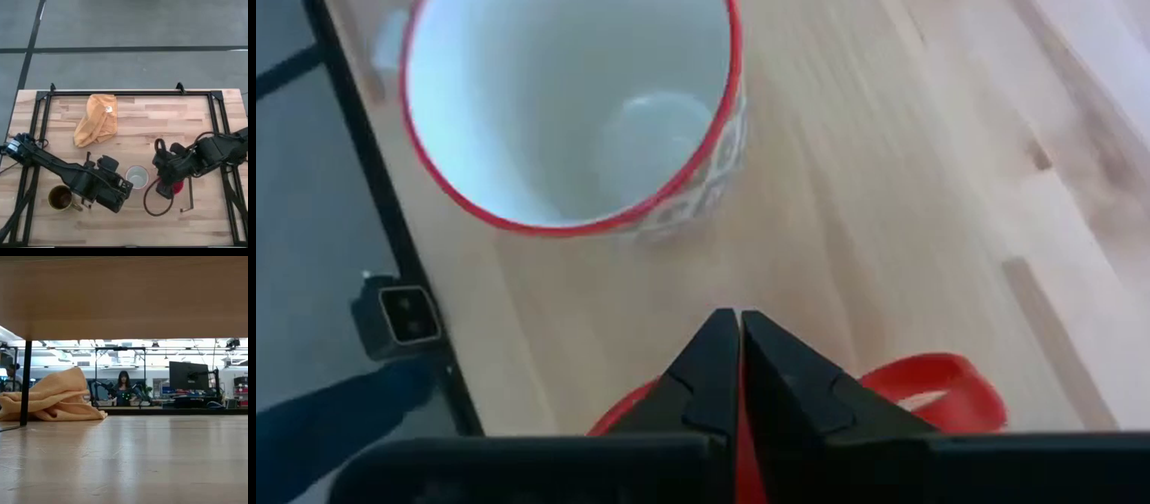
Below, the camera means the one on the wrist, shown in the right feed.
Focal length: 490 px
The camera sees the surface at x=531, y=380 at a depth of 36.8 cm.
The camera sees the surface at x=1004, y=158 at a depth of 33.4 cm.
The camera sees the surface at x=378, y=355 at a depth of 33.6 cm.
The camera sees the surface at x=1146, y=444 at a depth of 3.6 cm.
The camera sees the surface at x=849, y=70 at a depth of 35.4 cm.
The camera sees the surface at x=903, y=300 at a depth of 33.8 cm.
